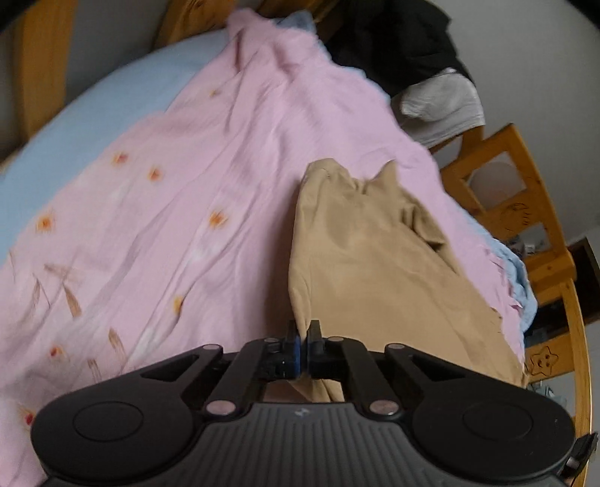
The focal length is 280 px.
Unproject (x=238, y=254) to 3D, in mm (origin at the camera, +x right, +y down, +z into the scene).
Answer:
(-46, 0, 196)

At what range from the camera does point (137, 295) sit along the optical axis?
14.4 centimetres

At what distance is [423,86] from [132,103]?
911mm

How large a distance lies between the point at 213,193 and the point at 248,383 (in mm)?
166

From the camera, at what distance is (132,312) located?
13.8cm

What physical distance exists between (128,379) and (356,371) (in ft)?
0.22

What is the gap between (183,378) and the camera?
0.225ft

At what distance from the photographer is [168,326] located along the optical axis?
148 millimetres

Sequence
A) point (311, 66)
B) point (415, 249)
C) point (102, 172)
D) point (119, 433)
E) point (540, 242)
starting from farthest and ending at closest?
point (540, 242)
point (311, 66)
point (415, 249)
point (102, 172)
point (119, 433)

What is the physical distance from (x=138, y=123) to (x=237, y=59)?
0.17 meters

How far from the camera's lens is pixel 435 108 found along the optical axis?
81.5 cm

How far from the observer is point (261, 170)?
0.776 ft

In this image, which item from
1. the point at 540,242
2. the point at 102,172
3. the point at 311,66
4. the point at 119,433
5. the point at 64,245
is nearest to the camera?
the point at 119,433

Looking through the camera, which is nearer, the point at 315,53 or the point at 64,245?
the point at 64,245

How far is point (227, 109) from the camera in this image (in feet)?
0.79

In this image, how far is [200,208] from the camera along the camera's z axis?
7.56 inches

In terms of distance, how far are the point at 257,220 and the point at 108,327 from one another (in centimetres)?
13.6

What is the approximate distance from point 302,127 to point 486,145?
1.730ft

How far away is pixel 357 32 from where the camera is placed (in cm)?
62.2

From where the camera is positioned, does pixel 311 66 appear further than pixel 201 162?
Yes

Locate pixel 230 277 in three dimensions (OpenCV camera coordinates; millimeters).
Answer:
(-49, 16, 187)

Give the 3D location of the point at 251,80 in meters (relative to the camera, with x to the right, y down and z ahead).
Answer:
(-0.058, -0.198, 0.272)

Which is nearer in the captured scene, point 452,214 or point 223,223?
point 223,223
